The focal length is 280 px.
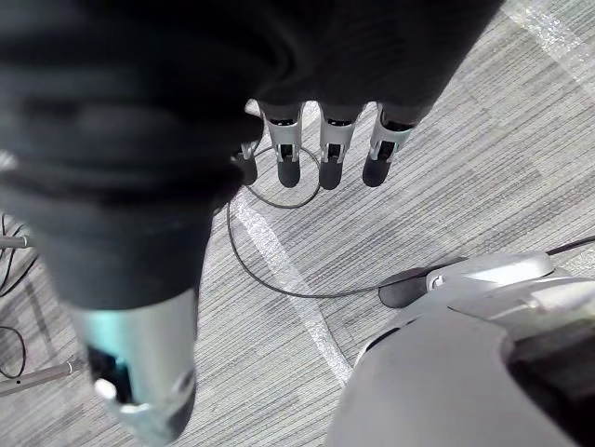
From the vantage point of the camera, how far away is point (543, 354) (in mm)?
108

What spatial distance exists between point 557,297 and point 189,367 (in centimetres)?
18.1

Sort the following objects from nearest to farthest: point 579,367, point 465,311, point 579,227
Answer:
point 579,367 < point 465,311 < point 579,227

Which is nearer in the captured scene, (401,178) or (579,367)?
(579,367)

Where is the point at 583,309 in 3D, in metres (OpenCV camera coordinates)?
(0.138, 0.035, 0.129)

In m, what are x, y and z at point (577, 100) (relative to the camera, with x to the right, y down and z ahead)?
(0.533, -0.249, 0.506)

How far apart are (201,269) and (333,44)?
0.061m

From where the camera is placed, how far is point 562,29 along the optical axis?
1.683 ft

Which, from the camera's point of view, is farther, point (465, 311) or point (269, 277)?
point (269, 277)

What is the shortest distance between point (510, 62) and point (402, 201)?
333mm

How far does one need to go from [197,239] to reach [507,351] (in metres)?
0.134

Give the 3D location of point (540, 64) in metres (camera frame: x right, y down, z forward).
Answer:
(0.480, -0.325, 0.526)

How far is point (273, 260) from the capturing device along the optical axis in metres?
0.698

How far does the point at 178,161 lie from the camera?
0.169 ft

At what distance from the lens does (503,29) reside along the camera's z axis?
55.0 centimetres

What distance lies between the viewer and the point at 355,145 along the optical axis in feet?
2.126

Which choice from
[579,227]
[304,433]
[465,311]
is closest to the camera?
[465,311]

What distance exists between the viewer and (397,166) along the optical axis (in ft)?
2.003

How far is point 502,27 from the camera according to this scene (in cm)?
55.1

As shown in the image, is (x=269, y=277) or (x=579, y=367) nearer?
(x=579, y=367)

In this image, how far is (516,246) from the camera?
0.532 meters

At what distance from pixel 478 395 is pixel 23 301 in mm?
1280

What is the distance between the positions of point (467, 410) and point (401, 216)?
1.781 feet
